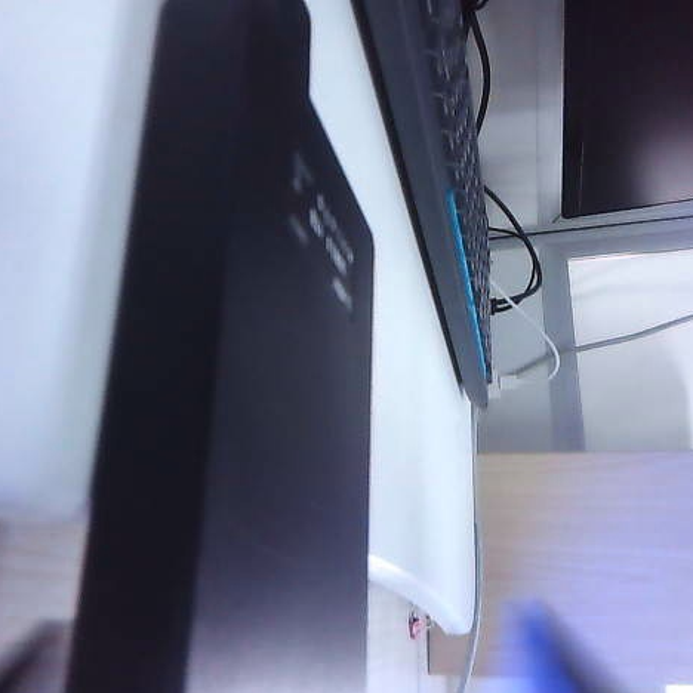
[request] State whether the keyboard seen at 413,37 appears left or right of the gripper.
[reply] Right
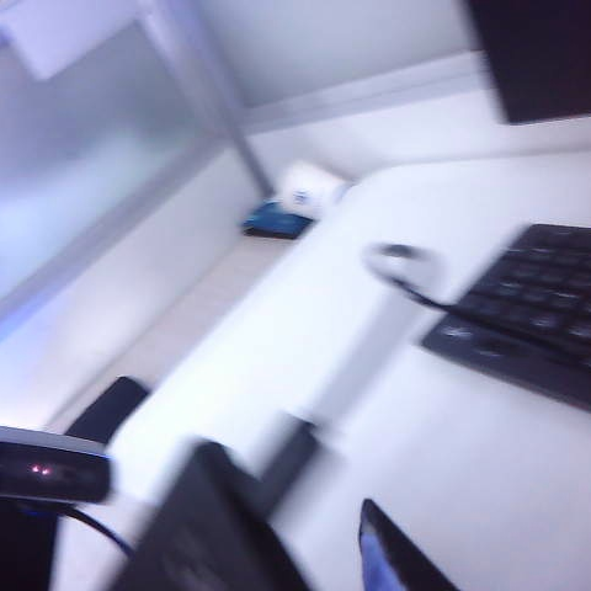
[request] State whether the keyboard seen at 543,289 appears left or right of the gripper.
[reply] Right
